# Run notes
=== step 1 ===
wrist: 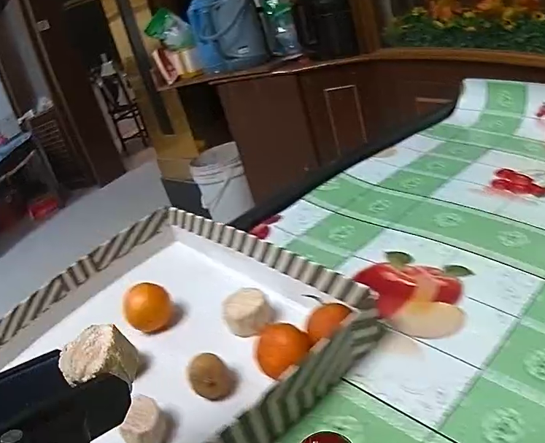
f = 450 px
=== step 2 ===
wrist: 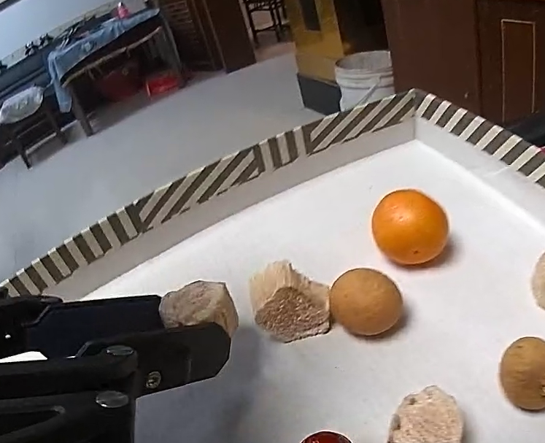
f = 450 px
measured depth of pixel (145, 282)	0.230 m
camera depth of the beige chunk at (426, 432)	0.119 m
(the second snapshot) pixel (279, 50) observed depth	3.826 m
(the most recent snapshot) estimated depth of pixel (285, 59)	3.528 m
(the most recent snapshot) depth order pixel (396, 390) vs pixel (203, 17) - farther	pixel (203, 17)
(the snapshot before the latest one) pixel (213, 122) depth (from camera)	2.201 m
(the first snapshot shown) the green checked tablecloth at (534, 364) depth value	0.205 m
